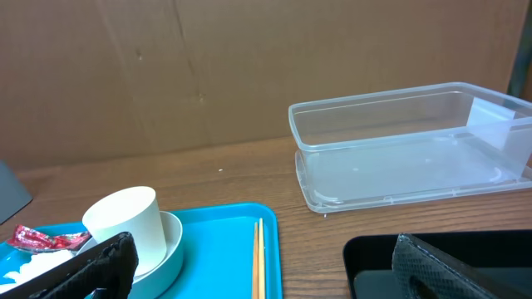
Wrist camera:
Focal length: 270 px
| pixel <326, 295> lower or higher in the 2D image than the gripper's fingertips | lower |
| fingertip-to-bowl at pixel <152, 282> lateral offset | 112 mm to the left |
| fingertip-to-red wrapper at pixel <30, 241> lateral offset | 322 mm to the left |
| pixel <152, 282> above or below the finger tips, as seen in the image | below |
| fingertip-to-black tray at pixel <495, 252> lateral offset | 221 mm to the right |
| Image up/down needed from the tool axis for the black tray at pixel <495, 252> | down |
